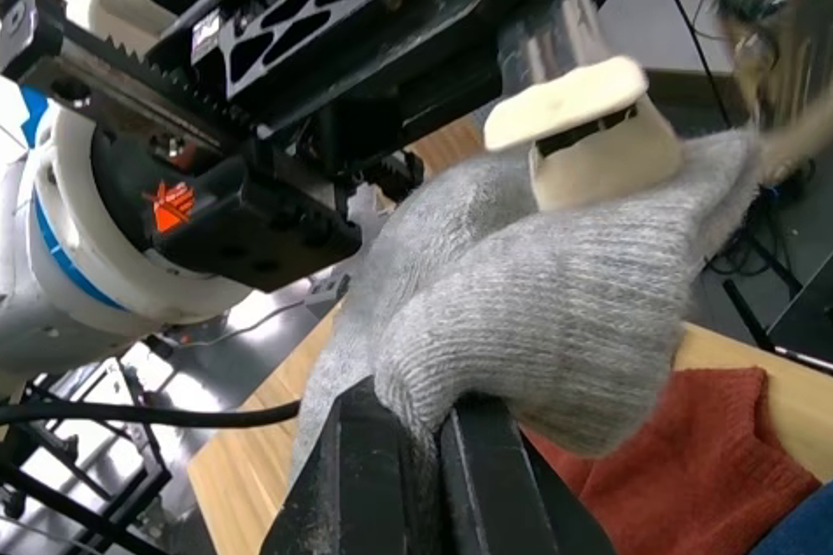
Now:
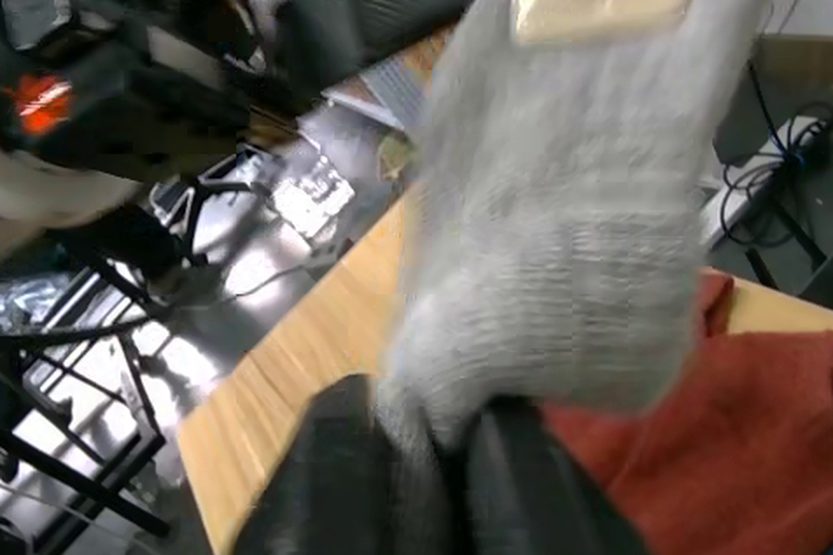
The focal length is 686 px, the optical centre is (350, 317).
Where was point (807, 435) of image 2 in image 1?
[733, 457]
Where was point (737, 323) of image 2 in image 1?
[682, 360]
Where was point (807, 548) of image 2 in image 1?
[730, 553]
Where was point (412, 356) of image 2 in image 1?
moved
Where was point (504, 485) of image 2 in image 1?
on the gripper
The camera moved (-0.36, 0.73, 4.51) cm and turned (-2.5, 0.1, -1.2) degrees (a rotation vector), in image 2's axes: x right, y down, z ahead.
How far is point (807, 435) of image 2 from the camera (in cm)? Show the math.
In image 1: (733, 457)
Lens distortion: small
With the camera's turn undone = (733, 457) rotated by (2.5, -0.1, 1.2) degrees = (726, 434)
Shift in x = 726 - 807 = -81 px
Pixels from centre = 726 - 350 = 376 px
Depth = (focal length × move right - pixels from centre × move ahead) / shift = (686 × (-0.36) - 376 × 4.51) / (-81) = (-246.96 - 1695.76) / (-81) = -1942.72 / (-81) = 24.0 cm
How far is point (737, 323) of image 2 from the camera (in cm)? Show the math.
In image 1: (682, 360)
Lens distortion: small
With the camera's turn undone = (682, 360) rotated by (2.5, -0.1, 1.2) degrees = (679, 337)
Shift in x = 679 - 737 = -58 px
Pixels from centre = 679 - 350 = 329 px
Depth = (focal length × move right - pixels from centre × move ahead) / shift = (686 × (-0.36) - 329 × 4.51) / (-58) = (-246.96 - 1483.79) / (-58) = -1730.75 / (-58) = 29.8 cm
